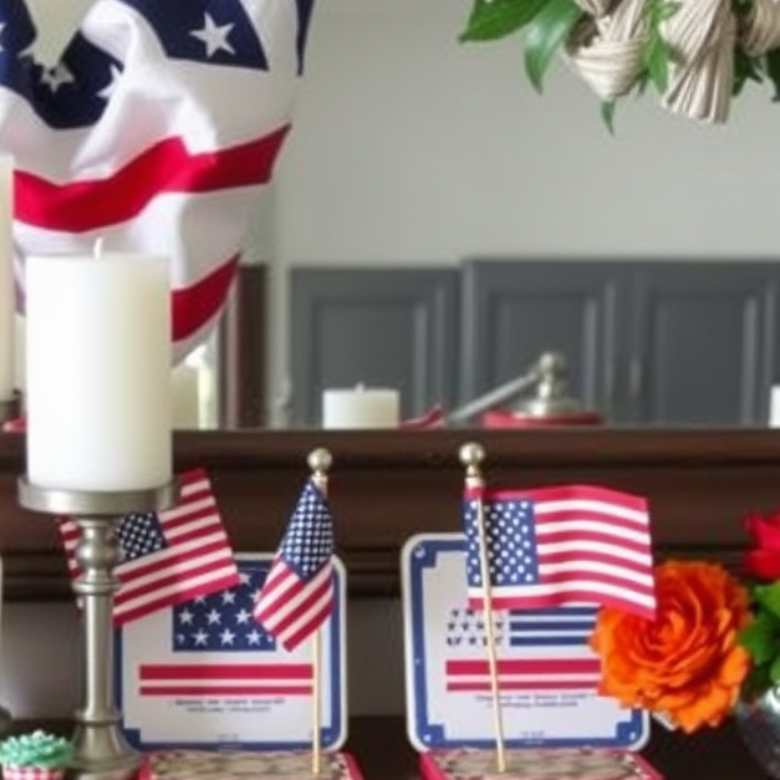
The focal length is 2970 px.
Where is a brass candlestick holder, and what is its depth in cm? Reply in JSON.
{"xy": [96, 608], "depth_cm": 142.1}
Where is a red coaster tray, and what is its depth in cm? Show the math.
Location: (540, 775)
Opposite edges: (422, 774), (662, 778)
Apparent size = √((662 − 422)² + (778 − 774)²) = 240 px
Physical size ≈ 11.4 cm
Depth = focal length × physical size / apparent size = 2970 × 11.4 / 240 = 141.1 cm
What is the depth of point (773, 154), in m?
1.527
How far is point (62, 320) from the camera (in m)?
1.380
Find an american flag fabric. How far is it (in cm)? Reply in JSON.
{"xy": [122, 88], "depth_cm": 147.1}
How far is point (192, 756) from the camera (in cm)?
144.3
